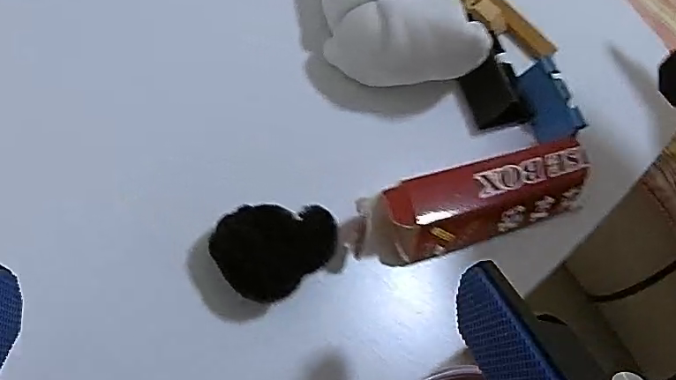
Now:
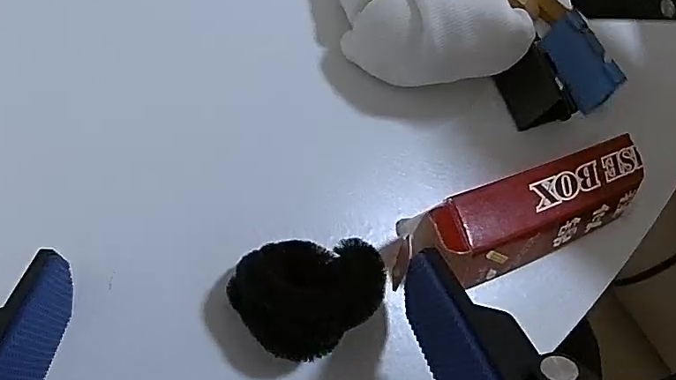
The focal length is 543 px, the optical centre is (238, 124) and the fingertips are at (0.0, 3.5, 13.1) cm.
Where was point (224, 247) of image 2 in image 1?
[206, 208]
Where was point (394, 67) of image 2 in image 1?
[365, 69]
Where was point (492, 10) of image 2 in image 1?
[450, 22]
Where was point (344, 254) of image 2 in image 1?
[306, 218]
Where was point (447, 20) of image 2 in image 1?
[411, 30]
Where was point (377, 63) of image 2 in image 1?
[351, 66]
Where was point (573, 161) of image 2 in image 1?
[519, 157]
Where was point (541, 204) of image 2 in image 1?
[485, 192]
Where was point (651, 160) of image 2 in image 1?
[598, 161]
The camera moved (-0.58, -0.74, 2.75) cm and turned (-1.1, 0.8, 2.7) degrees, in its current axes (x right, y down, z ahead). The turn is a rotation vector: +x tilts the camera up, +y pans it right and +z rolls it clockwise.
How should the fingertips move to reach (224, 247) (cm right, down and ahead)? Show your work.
In image 1: (206, 208)
Lens distortion: small
Corrected for the turn = (206, 208) rotated by (1.1, -0.8, -2.7) degrees = (202, 199)
Disparity in y = 199 - 247 = -48 px
Pixels from centre = 199 - 124 = 75 px
Depth = (focal length · move down - pixels from centre · move ahead) / disparity = (543 · (-0.74) - 75 · 2.75) / (-48) = (-401.82 - 206.25) / (-48) = -608.07 / (-48) = 12.7 cm
Right of the camera = (x - centre x) · depth / focal length = (224 - 238) · 12.7 / 543 = -0.3 cm
Down from the camera = (y - centre y) · depth / focal length = (247 - 124) · 12.7 / 543 = 2.9 cm
From the fingertips = (right, down, depth) - fingertips = (-0.3, 2.9, 12.7) - (0.0, 3.5, 13.1) = (-0.3, -0.6, -0.4) cm
Is that point where the fingertips would close? yes
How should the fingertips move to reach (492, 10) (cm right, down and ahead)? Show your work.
In image 1: (450, 22)
Lens distortion: too large to triangulate
Depth by eye ≈ 13.5 cm
Right of the camera ≈ 7.0 cm
Down from the camera ≈ -3.2 cm
From the fingertips = (right, down, depth) - fingertips = (7.0, -3.2, 13.5) - (0.0, 3.5, 13.1) = (7.0, -6.7, 0.4) cm
Is that point where the fingertips would close? no
